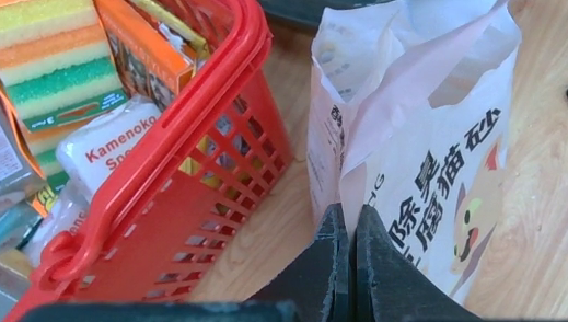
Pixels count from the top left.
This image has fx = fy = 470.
The distance from the camera to pixel (525, 73) is 42 cm.
Relative to the camera, pixel (299, 90) sits at a depth of 48 cm.
Of pixel (16, 257) and pixel (351, 176), the more remote from the camera is pixel (16, 257).
